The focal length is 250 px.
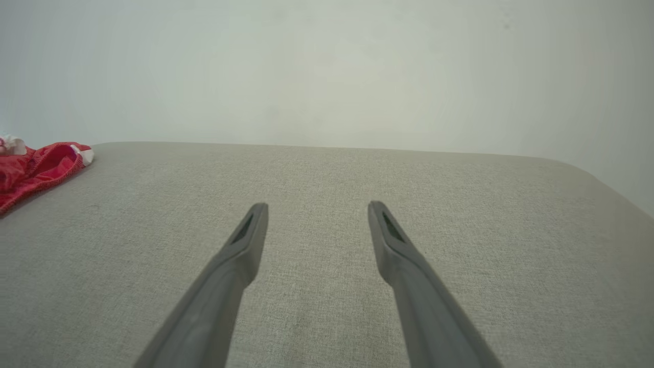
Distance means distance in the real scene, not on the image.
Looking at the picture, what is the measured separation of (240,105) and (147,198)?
1.328 ft

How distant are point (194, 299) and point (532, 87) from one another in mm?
721

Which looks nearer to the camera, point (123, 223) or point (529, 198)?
point (123, 223)

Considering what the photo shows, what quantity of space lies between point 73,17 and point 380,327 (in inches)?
37.98

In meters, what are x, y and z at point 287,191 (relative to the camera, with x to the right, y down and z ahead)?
(-0.051, -0.015, 0.326)

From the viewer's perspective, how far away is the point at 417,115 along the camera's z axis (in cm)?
59.6

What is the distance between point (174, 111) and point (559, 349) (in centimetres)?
85.2

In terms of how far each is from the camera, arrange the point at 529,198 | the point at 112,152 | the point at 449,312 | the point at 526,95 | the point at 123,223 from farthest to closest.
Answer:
the point at 526,95
the point at 112,152
the point at 529,198
the point at 123,223
the point at 449,312

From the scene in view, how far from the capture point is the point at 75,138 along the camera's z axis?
76.7 centimetres

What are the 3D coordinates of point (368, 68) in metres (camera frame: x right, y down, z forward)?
(0.092, -0.301, 0.557)

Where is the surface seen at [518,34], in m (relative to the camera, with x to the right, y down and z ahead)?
(0.384, -0.339, 0.484)

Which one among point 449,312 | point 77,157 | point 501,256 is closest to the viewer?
point 449,312

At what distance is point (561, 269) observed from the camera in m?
0.22

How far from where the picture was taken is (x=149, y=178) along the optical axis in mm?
369

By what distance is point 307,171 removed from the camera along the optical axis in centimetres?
37.3

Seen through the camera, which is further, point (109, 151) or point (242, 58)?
point (242, 58)

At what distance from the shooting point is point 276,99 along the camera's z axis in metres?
0.62

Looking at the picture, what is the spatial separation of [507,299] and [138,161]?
1.784 ft

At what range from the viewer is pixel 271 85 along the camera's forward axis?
60.7 cm

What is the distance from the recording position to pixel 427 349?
5.9cm

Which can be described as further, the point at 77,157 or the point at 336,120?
the point at 336,120

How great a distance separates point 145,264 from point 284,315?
5.90 inches

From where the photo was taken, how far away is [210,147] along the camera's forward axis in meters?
0.48
